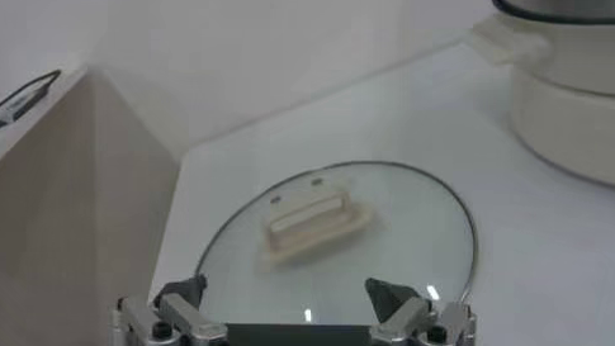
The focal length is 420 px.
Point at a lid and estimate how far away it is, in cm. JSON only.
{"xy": [359, 221], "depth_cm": 38.1}
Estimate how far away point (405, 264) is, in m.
0.36
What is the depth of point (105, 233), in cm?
84.2
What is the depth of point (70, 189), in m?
0.78
